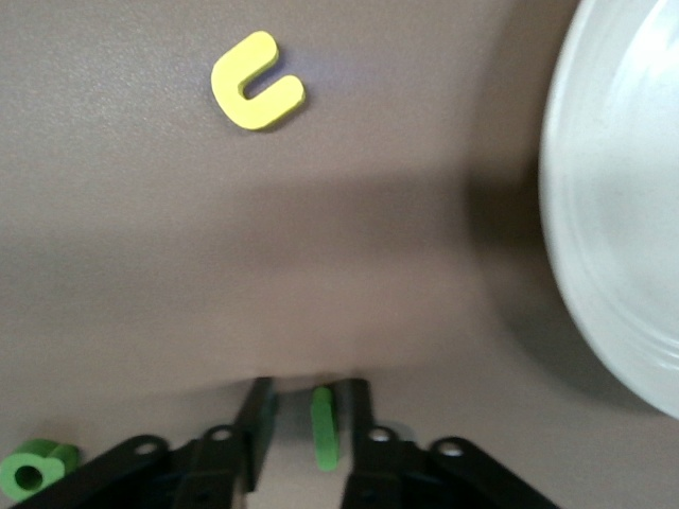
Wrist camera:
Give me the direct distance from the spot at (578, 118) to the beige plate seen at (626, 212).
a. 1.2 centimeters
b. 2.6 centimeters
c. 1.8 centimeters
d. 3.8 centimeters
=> d
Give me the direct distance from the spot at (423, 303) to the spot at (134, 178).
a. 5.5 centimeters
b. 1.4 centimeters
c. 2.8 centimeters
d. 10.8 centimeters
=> d
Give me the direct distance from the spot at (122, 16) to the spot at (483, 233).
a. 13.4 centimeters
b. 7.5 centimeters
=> a
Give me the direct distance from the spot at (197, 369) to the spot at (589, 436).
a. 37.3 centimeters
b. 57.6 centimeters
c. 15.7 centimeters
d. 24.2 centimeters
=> c
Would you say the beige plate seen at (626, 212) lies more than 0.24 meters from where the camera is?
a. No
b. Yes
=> a
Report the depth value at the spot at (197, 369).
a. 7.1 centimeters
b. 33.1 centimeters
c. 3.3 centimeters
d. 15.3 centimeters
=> d
